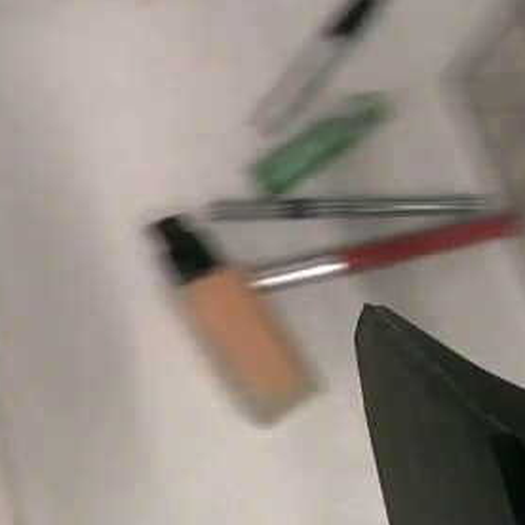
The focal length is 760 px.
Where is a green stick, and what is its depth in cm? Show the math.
Position in the image: (324, 143)
Endpoints: (257, 185), (386, 98)
Apparent size = sqrt((386 - 257)^2 + (185 - 98)^2) = 156 px
Physical size: about 7.5 cm
Distance from the camera = focal length * physical size / apparent size = 760 * 7.5 / 156 = 36.5 cm
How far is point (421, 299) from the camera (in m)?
0.345
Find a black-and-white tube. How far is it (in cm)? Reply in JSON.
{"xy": [314, 58], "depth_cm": 36.5}
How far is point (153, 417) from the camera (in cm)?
33.4
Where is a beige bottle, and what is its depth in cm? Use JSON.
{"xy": [240, 337], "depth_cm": 31.1}
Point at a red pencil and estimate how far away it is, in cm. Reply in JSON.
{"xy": [427, 242], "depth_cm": 34.3}
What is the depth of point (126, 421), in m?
0.333
